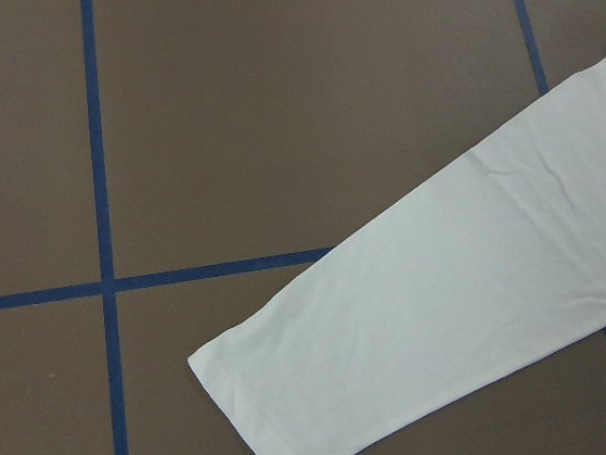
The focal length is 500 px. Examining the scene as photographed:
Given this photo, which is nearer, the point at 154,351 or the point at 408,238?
the point at 154,351

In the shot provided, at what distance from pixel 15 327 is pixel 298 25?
34.4 cm

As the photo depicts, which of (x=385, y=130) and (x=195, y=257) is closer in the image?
(x=195, y=257)

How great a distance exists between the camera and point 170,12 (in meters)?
0.448

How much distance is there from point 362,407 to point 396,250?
127 mm

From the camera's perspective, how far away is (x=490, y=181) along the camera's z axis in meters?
0.440

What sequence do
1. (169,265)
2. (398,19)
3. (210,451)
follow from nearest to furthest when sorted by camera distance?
(210,451)
(169,265)
(398,19)

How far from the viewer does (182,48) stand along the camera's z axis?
0.441m

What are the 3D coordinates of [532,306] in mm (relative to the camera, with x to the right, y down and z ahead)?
(190, 66, 420)

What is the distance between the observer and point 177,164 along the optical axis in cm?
41.9

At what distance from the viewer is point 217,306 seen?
0.398m

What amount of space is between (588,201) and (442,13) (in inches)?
8.52

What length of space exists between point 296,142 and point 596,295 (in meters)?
0.286

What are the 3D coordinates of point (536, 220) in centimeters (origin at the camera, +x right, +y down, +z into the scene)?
(20.1, -0.6, 43.6)

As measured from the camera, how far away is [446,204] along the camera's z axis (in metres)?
0.432

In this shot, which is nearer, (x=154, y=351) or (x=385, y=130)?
(x=154, y=351)

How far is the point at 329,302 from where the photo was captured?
405 millimetres

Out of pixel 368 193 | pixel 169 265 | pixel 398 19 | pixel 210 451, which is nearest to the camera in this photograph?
pixel 210 451

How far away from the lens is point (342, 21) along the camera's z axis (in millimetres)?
461

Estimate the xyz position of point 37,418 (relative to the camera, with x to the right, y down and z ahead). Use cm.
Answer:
(-19.5, 14.0, 37.0)

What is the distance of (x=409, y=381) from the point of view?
0.399m

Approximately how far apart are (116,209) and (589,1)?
486 millimetres

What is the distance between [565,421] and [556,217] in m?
0.167
